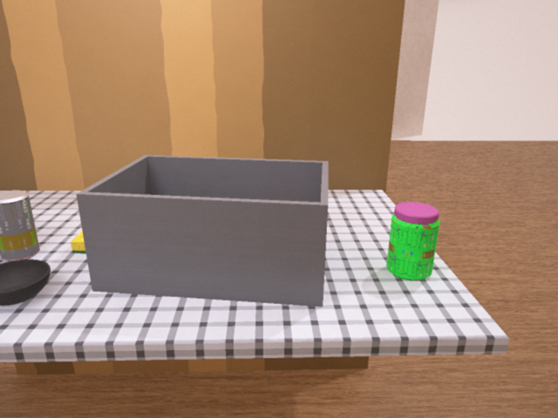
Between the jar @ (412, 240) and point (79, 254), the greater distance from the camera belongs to point (79, 254).
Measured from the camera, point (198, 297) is 686 millimeters away.
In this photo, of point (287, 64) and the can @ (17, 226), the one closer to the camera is the can @ (17, 226).
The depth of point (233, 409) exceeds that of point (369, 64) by 177 millimeters.
